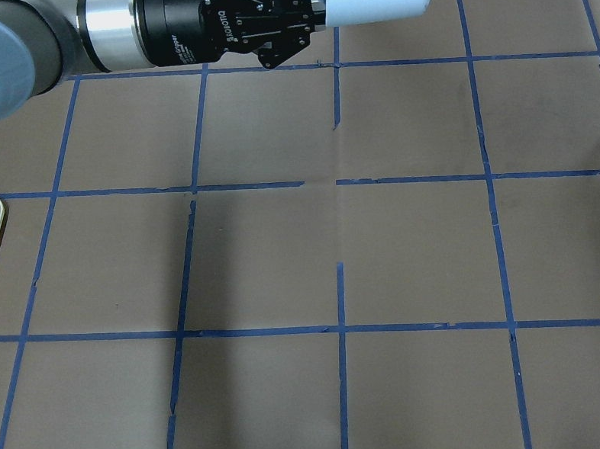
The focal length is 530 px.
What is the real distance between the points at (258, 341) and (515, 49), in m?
0.68
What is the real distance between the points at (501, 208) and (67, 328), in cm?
69.5
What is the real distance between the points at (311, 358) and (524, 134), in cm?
50.9
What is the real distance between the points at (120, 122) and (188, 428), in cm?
53.3
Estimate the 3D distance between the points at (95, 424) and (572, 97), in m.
0.92
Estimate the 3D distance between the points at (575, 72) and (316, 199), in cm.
51.5
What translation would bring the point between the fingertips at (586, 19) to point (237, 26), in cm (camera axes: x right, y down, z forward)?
-29.2, -0.1, 2.2
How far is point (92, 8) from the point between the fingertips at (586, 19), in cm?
41.2
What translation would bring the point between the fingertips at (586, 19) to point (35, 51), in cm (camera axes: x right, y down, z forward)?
-43.2, 3.8, -4.3
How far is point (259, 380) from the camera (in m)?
0.76
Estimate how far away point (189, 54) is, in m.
0.47
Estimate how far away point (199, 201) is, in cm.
88.4
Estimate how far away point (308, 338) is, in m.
0.78
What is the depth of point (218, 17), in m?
0.46
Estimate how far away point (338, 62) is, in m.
0.99
